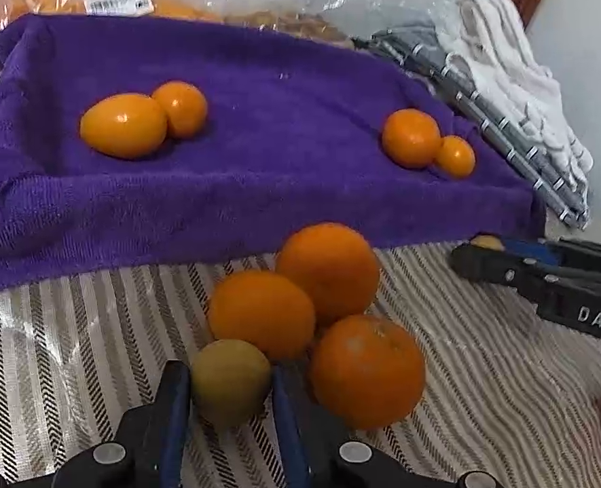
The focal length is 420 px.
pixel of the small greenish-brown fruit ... (230, 381)
